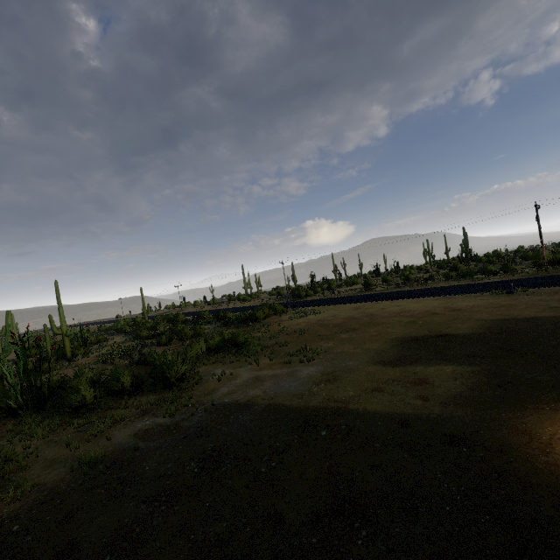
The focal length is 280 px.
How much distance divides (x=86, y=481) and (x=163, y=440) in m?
2.55

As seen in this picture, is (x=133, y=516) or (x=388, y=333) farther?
(x=388, y=333)

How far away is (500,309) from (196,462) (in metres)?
22.6

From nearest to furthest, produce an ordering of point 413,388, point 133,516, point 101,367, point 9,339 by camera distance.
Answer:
point 133,516 < point 413,388 < point 9,339 < point 101,367

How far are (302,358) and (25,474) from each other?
13.6 meters

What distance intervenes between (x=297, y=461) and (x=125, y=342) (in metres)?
40.8

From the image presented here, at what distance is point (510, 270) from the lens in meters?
35.1

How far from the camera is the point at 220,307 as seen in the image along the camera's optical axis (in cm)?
7188

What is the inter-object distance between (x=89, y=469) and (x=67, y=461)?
5.54 feet

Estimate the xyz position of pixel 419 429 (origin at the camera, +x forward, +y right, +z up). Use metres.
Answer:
(8.60, 4.29, -4.58)

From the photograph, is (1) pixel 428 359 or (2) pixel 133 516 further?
(1) pixel 428 359

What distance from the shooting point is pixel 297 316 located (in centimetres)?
3416

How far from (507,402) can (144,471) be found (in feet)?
39.7

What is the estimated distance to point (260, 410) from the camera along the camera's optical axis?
39.1 feet

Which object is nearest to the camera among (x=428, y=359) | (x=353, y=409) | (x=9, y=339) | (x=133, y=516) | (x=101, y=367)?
(x=133, y=516)

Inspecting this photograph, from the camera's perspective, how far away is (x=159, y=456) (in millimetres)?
9883

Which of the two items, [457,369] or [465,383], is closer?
[465,383]

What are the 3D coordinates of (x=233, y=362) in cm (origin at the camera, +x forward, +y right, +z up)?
(2039, -341, -602)

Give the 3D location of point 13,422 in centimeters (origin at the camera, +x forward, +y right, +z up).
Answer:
(1617, -1539, -821)

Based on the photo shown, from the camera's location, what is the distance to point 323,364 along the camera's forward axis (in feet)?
53.1

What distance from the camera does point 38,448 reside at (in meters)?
11.9

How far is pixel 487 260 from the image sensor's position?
54.7 metres

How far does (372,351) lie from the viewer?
16.9 meters
